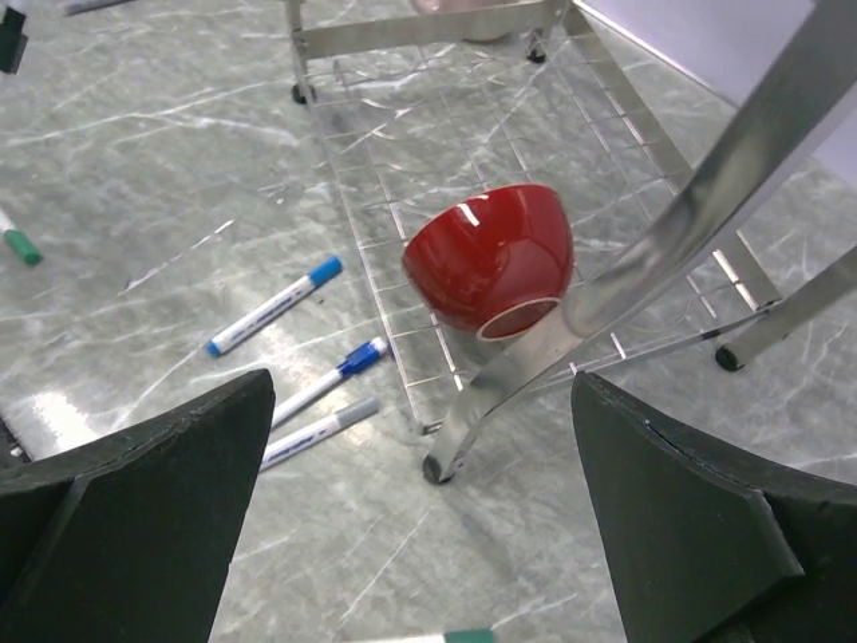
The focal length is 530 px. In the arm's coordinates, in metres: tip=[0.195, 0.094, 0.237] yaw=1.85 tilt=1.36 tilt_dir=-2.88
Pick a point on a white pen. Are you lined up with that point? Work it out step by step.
White pen: at (299, 441)
Going straight down, the gripper lands at: (404, 505)
Error right in the image ≈ -0.074 m
Error up in the image ≈ 0.039 m
Image right, in the arm's axes = (cos(yaw), sin(yaw)) = (cos(1.85), sin(1.85)) = (-0.276, 0.961)
Image up, in the arm's axes = (-sin(yaw), cos(yaw)) = (-0.961, -0.276)
Move = error right * image right + error up * image up = -0.074 * (-0.276, 0.961) + 0.039 * (-0.961, -0.276) = (-0.017, -0.082) m
New position = tip + move = (0.195, 0.094) + (-0.017, -0.082) = (0.178, 0.012) m
Distance to move = sqrt((-0.017)^2 + (-0.082)^2) = 0.084 m
Lined up (within 0.02 m)? 0.084 >= 0.02, so no
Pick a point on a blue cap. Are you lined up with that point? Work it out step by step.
Blue cap: at (319, 275)
Going straight down, the gripper lands at: (404, 505)
Error right in the image ≈ -0.074 m
Error up in the image ≈ 0.173 m
Image right, in the arm's axes = (cos(yaw), sin(yaw)) = (cos(1.85), sin(1.85)) = (-0.276, 0.961)
Image up, in the arm's axes = (-sin(yaw), cos(yaw)) = (-0.961, -0.276)
Move = error right * image right + error up * image up = -0.074 * (-0.276, 0.961) + 0.173 * (-0.961, -0.276) = (-0.146, -0.119) m
New position = tip + move = (0.195, 0.094) + (-0.146, -0.119) = (0.049, -0.025) m
Distance to move = sqrt((-0.146)^2 + (-0.119)^2) = 0.188 m
Lined up (within 0.02 m)? 0.188 >= 0.02, so no
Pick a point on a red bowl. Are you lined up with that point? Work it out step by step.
Red bowl: at (489, 264)
Going straight down, the gripper lands at: (404, 505)
Error right in the image ≈ 0.043 m
Error up in the image ≈ 0.116 m
Image right, in the arm's axes = (cos(yaw), sin(yaw)) = (cos(1.85), sin(1.85)) = (-0.276, 0.961)
Image up, in the arm's axes = (-sin(yaw), cos(yaw)) = (-0.961, -0.276)
Move = error right * image right + error up * image up = 0.043 * (-0.276, 0.961) + 0.116 * (-0.961, -0.276) = (-0.123, 0.009) m
New position = tip + move = (0.195, 0.094) + (-0.123, 0.009) = (0.072, 0.103) m
Distance to move = sqrt((-0.123)^2 + 0.009^2) = 0.123 m
Lined up (within 0.02 m)? 0.123 >= 0.02, so no
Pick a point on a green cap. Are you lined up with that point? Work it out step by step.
Green cap: at (28, 248)
Going straight down, the gripper lands at: (404, 505)
Error right in the image ≈ -0.301 m
Error up in the image ≈ 0.184 m
Image right, in the arm's axes = (cos(yaw), sin(yaw)) = (cos(1.85), sin(1.85)) = (-0.276, 0.961)
Image up, in the arm's axes = (-sin(yaw), cos(yaw)) = (-0.961, -0.276)
Move = error right * image right + error up * image up = -0.301 * (-0.276, 0.961) + 0.184 * (-0.961, -0.276) = (-0.094, -0.340) m
New position = tip + move = (0.195, 0.094) + (-0.094, -0.340) = (0.101, -0.246) m
Distance to move = sqrt((-0.094)^2 + (-0.340)^2) = 0.353 m
Lined up (within 0.02 m)? 0.353 >= 0.02, so no
